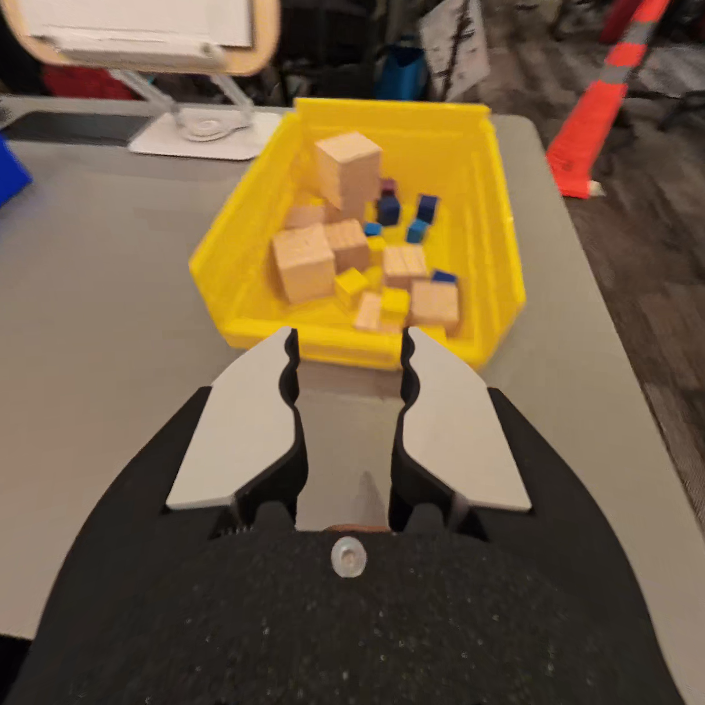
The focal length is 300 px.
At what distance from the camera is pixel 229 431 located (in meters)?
0.076

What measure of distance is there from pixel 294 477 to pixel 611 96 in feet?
6.468

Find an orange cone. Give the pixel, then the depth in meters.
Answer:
(595, 114), 1.310 meters

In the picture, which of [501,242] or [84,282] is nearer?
[501,242]

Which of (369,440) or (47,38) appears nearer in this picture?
(369,440)

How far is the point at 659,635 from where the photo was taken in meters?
0.170

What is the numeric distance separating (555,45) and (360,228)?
415.6 cm

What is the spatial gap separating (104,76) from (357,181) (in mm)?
2734

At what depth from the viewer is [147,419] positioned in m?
0.246

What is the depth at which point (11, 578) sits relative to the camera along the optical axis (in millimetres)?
191

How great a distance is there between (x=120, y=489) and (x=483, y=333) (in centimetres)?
21.7

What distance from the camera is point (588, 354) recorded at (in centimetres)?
27.1

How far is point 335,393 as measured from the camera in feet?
0.840

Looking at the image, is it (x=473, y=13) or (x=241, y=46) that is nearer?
(x=241, y=46)

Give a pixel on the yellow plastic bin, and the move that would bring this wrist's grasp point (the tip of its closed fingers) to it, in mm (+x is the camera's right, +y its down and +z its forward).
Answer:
(499, 244), offset (108, -68, 71)

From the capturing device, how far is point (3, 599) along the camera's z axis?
0.185 meters

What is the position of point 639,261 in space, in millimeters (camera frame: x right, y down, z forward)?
(1243, -392, 1281)

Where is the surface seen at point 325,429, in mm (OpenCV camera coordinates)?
(-22, 62, 239)

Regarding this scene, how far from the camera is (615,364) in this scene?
26.5cm
